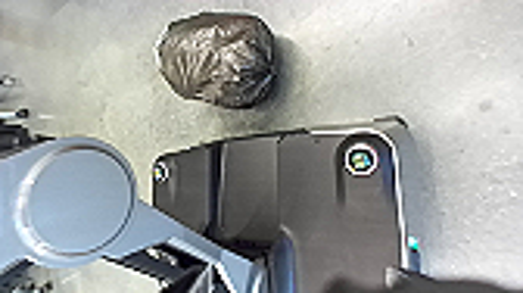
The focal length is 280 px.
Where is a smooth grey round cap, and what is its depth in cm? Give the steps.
Position in the image: (76, 194)
Opposite edges: (76, 151), (76, 254)
Span in the image = 254 - 151 = 103 px
Real span ~ 10.3 cm
Depth = focal length * real span / span in the image = 280 * 10.3 / 103 = 28.0 cm
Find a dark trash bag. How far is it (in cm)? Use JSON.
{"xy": [216, 48], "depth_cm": 72.4}
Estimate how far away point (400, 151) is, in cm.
46.4
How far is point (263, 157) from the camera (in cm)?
65.1
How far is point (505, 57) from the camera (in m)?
0.592
